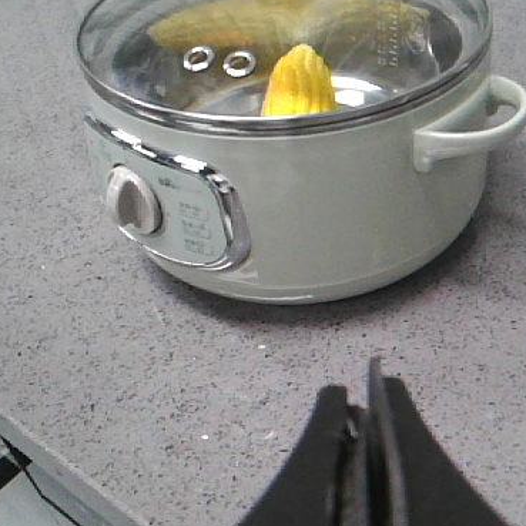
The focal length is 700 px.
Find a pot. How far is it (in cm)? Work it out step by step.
Position in the image: (328, 218)
Edges: (105, 209), (491, 16)
Apparent size = √((491 − 105)² + (209 − 16)²) = 432 px
True size ≈ 23.6 cm
Depth = focal length × true size ÷ apparent size = 700 × 23.6 ÷ 432 = 38.2 cm
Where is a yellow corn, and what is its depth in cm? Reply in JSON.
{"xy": [300, 81], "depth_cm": 43.4}
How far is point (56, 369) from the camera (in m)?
0.398
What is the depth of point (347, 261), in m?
0.381
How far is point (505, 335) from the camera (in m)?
0.404
